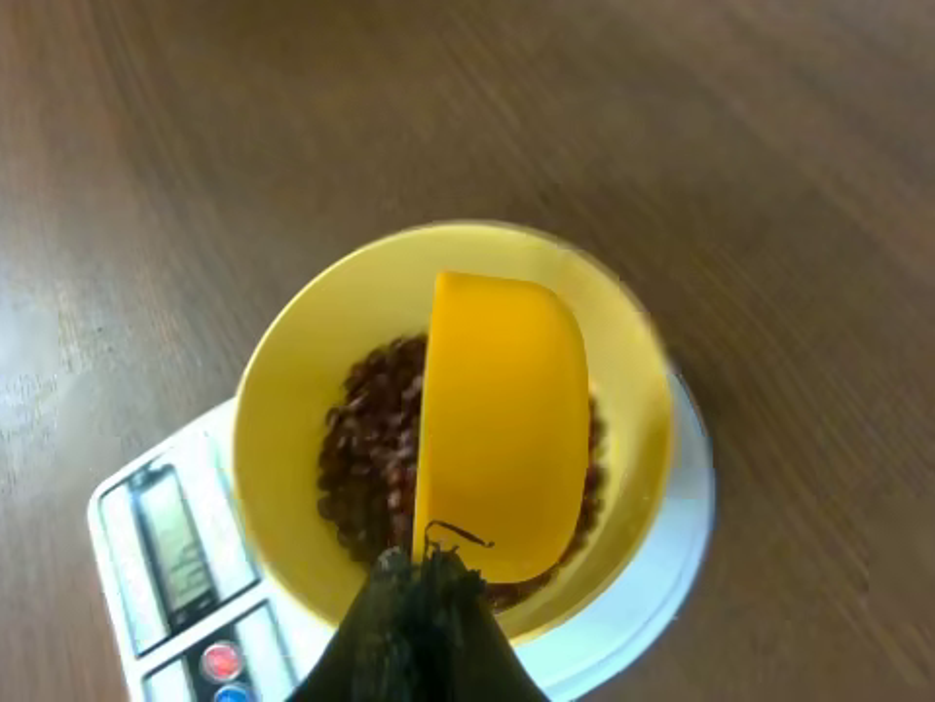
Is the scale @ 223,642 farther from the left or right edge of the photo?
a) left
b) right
b
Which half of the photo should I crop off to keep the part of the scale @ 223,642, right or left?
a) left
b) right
b
